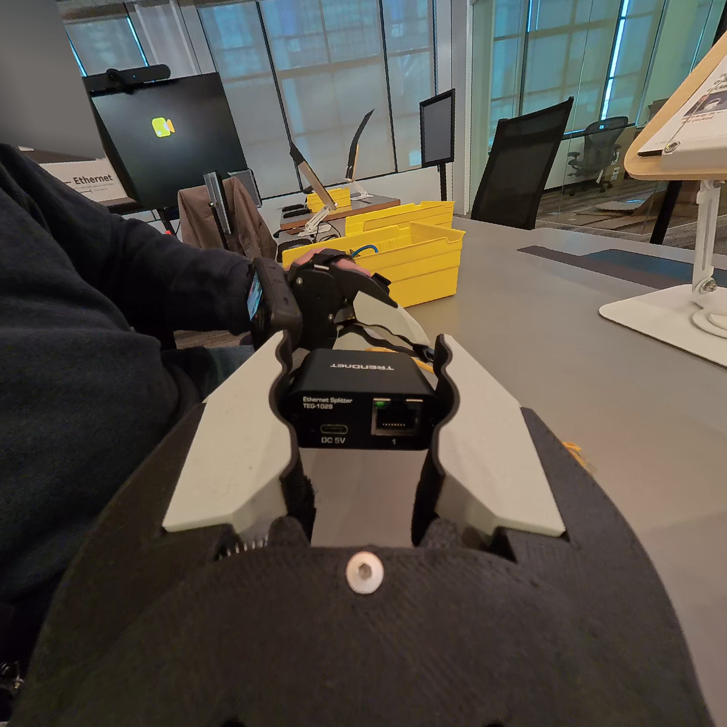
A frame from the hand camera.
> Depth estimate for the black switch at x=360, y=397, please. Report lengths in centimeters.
Approximately 9.7 centimetres.
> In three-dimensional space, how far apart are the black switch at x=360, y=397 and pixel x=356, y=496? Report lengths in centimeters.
Approximately 16.6 centimetres.
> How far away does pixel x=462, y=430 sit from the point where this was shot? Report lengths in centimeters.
Approximately 8.2 centimetres.
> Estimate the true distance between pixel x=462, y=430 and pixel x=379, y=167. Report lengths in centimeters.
Approximately 564.3 centimetres.
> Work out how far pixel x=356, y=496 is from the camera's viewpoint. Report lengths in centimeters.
Approximately 23.5 centimetres.
